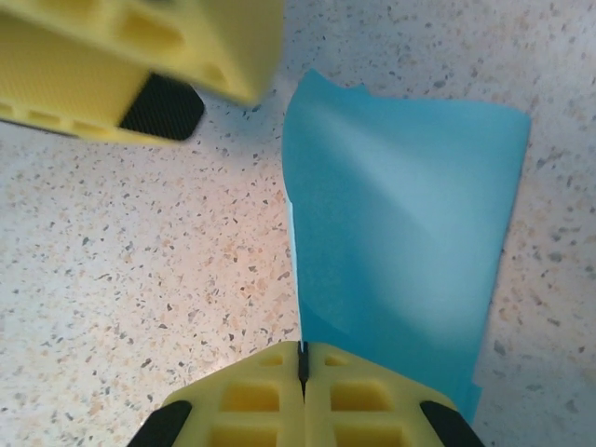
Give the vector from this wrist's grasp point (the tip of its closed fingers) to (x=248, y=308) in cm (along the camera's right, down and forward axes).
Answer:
(-2.1, -0.4, 4.4)

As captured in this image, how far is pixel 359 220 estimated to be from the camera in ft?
0.454

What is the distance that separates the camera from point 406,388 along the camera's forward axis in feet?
0.217

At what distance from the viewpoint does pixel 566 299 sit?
10.9 cm

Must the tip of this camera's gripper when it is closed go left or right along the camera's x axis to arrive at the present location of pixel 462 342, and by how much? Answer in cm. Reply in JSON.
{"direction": "right", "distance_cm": 4.9}

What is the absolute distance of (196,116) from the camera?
4.68 inches

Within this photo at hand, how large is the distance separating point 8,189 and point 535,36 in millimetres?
282

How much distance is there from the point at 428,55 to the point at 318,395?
0.159 metres

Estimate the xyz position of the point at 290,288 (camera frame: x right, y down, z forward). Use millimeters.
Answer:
(-3, 23, 136)

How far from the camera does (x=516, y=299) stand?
0.371 ft

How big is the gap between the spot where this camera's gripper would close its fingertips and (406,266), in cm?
5.2

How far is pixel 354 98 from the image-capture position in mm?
165

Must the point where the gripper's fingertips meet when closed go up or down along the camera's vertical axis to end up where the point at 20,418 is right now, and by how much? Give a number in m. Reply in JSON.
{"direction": "down", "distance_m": 0.041}

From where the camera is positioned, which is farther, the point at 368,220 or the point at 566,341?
the point at 368,220

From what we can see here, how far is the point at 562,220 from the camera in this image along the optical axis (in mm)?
119

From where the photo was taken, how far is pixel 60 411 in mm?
139

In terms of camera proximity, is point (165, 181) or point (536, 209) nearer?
point (536, 209)

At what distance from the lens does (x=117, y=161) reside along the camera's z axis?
0.636 feet

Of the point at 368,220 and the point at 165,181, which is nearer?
the point at 368,220

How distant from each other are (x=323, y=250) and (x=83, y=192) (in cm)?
13.7

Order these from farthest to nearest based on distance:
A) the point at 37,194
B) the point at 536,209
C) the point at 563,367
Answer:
1. the point at 37,194
2. the point at 536,209
3. the point at 563,367

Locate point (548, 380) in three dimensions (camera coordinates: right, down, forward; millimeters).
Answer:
(71, 43, 102)

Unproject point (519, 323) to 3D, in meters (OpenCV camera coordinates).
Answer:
(0.067, 0.029, 0.110)

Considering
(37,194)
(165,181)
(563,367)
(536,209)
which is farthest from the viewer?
(37,194)

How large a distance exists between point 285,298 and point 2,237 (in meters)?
0.166

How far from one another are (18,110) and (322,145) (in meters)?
0.106

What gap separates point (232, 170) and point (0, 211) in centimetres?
14.2
